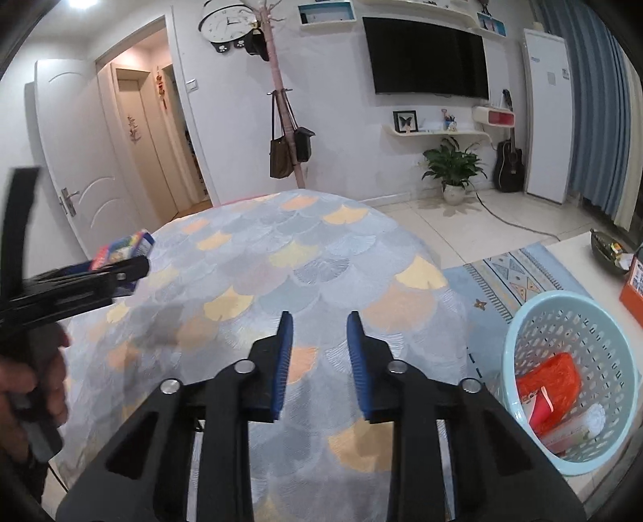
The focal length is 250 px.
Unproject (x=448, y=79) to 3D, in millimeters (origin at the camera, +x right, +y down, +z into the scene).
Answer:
(929, -1339, 1274)

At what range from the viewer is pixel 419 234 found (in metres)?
1.486

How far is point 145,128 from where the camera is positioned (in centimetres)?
207.6

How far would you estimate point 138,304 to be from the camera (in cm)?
25.3

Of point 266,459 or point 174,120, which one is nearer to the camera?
point 266,459

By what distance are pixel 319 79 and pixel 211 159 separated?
92.1cm

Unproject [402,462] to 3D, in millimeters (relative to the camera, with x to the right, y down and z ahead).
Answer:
(18, 46, 40)

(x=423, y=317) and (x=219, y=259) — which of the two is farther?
(x=219, y=259)

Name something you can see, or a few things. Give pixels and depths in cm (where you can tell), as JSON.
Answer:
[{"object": "patterned rug", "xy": [506, 276], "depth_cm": 58.3}, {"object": "low white table", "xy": [591, 256]}, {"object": "light blue basket", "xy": [519, 341]}, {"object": "orange box", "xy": [632, 285]}]

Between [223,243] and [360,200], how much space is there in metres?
1.637

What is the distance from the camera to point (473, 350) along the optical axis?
44.4 centimetres

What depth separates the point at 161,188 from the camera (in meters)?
2.462

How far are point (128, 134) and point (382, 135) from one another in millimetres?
2263

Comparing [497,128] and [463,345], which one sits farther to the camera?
[497,128]

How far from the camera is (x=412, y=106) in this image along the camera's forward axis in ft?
4.763

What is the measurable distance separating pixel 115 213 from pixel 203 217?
1620 mm

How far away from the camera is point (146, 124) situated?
207.4 centimetres

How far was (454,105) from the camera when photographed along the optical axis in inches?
57.13
